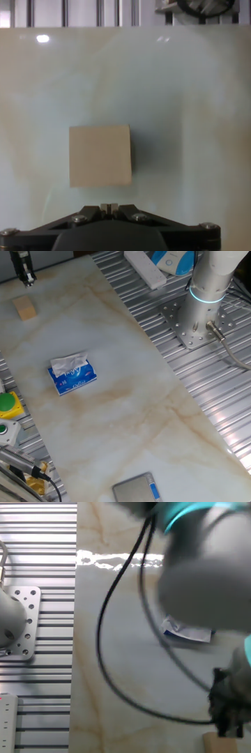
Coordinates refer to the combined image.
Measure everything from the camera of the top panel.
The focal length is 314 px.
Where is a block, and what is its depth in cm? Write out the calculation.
Location: (101, 156)
Edge pixels: (69, 155), (132, 155)
Span in the image = 132 - 69 = 63 px
Actual span: about 6.0 cm
Depth = focal length * actual span / span in the image = 314 * 6.0 / 63 = 29.9 cm
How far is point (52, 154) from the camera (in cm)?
35.6
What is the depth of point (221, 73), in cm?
37.6
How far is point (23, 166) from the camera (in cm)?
35.3
